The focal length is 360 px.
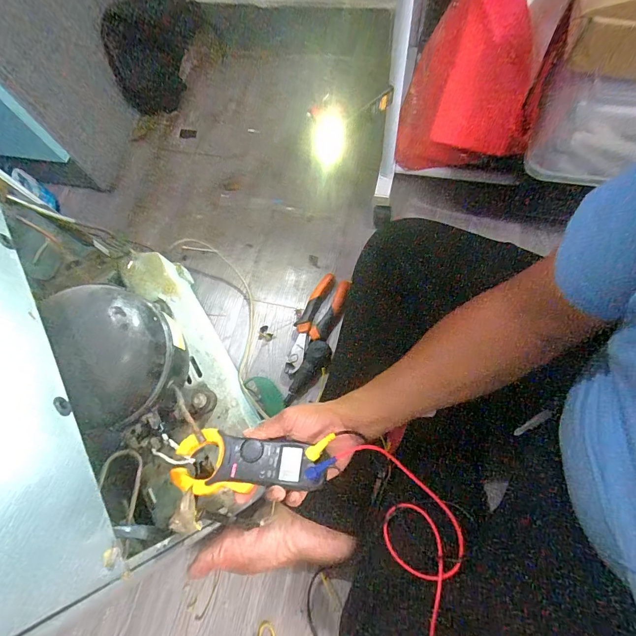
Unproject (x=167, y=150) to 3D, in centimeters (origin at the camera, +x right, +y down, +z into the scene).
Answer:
(-31.4, -34.9, 75.5)

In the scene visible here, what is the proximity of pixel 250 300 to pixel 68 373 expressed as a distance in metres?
0.320

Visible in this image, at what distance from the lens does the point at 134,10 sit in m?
0.583

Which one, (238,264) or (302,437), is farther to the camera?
(238,264)

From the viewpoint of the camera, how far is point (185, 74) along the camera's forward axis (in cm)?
69.5

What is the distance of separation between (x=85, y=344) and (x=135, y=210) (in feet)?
1.448

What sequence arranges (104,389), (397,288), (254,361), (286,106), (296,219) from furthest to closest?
(286,106) → (296,219) → (254,361) → (397,288) → (104,389)

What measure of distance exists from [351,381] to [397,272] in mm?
182

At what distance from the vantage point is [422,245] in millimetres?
495

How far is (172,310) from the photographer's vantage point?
57.0 centimetres

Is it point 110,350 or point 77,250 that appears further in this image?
point 77,250

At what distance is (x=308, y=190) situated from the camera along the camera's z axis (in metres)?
0.668

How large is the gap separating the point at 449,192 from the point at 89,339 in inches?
23.28

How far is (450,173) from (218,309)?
466 mm

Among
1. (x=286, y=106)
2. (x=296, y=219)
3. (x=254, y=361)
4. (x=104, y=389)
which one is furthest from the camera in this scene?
(x=286, y=106)

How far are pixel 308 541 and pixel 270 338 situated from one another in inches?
11.96

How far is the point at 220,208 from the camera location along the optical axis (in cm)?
71.0

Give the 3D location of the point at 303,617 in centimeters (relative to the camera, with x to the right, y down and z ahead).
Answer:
(-2.0, 41.6, 50.4)

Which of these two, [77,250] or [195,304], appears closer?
[77,250]

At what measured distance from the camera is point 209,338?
58.2 cm

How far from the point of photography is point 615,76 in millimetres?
386

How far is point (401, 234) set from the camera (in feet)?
1.635

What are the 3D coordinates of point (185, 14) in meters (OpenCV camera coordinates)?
(-0.208, -0.477, 0.569)
